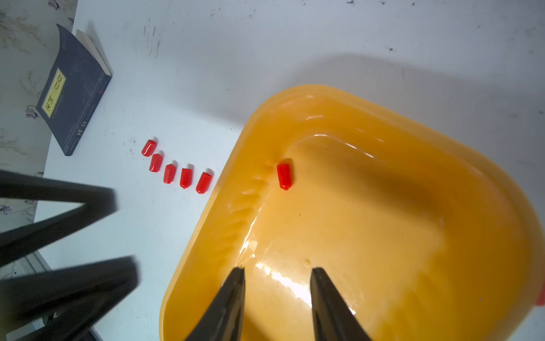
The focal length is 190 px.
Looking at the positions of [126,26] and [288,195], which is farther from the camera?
[126,26]

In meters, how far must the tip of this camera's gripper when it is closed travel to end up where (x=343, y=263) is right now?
0.095

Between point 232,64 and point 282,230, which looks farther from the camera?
point 232,64

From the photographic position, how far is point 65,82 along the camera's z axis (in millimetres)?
355

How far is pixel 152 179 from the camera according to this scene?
271 millimetres

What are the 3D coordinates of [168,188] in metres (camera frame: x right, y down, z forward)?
(-0.142, 0.024, 0.258)

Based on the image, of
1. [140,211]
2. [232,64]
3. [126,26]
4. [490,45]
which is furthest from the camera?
[126,26]

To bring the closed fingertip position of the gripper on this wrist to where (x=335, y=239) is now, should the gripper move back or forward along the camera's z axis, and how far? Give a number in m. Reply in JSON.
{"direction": "forward", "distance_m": 0.073}

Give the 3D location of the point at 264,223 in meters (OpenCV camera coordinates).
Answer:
(-0.009, 0.051, 0.196)

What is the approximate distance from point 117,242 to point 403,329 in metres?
0.376

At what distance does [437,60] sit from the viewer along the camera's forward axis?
147 mm

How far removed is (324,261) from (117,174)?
331 mm

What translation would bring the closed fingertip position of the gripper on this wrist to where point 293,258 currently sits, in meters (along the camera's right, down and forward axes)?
(0.018, 0.028, 0.087)

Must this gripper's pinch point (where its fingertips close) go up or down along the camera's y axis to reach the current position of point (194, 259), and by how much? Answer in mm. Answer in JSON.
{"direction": "down", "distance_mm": 26}

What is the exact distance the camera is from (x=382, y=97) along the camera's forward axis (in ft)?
0.526

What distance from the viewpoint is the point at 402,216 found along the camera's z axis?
149mm

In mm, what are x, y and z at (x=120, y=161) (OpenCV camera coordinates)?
(-243, -11, 303)

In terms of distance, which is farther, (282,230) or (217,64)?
(217,64)

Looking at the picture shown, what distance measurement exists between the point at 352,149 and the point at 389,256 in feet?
0.277

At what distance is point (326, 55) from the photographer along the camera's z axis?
0.591ft

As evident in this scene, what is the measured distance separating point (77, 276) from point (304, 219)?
5.87 inches

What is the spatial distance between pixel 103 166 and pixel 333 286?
399 mm

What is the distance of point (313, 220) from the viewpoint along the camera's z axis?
0.578 ft

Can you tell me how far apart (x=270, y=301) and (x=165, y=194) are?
18.4 centimetres

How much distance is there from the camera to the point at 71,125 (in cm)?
35.1

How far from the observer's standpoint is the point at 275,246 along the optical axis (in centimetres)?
19.0

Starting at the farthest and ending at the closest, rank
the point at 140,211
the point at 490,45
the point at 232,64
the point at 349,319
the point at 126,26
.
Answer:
the point at 126,26
the point at 140,211
the point at 232,64
the point at 490,45
the point at 349,319
